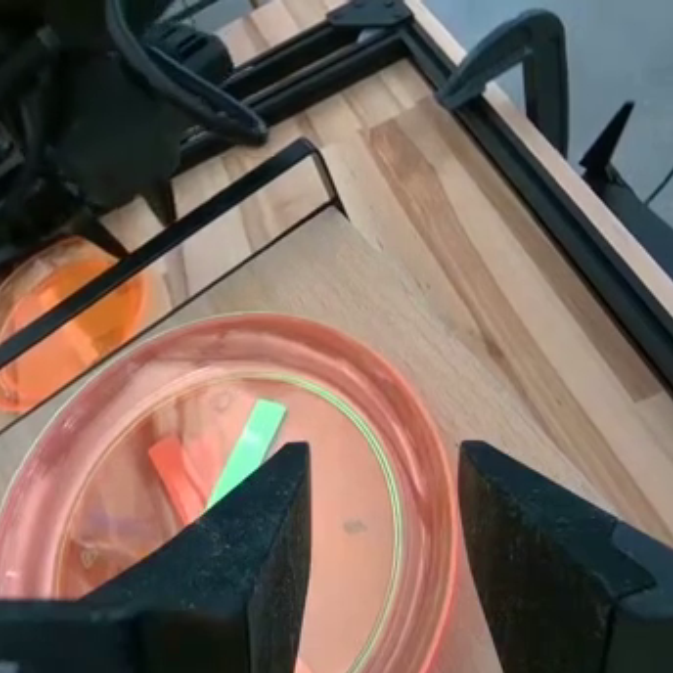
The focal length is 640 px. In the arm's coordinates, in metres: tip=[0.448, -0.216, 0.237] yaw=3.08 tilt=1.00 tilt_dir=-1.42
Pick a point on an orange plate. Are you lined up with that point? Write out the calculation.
Orange plate: at (122, 468)
Spot straight below the gripper: (458, 575)
Error right in the image: about -0.114 m
Error up in the image: about 0.048 m
Image right, in the arm's axes = (cos(yaw), sin(yaw)) = (cos(3.08), sin(3.08)) = (-0.998, 0.062)
Image up, in the arm's axes = (-sin(yaw), cos(yaw)) = (-0.062, -0.998)
Move = error right * image right + error up * image up = -0.114 * (-0.998, 0.062) + 0.048 * (-0.062, -0.998) = (0.111, -0.055) m
Target = tip + move = (0.448, -0.216) + (0.111, -0.055) = (0.559, -0.271) m
Length of the move = sqrt(0.111^2 + (-0.055)^2) = 0.124 m
Lined up (within 0.02 m)? 0.124 >= 0.02, so no
